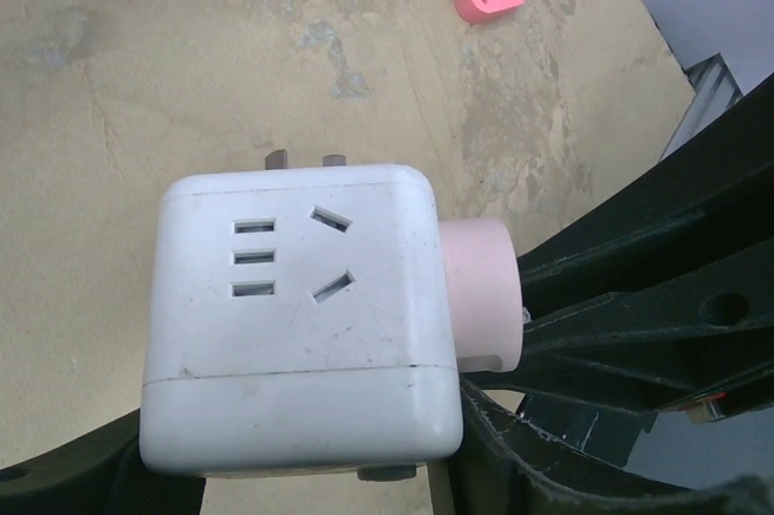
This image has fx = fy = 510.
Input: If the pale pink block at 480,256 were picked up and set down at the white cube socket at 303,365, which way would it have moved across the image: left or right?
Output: left
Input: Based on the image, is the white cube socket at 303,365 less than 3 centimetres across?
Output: no
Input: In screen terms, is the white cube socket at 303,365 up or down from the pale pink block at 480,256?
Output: down
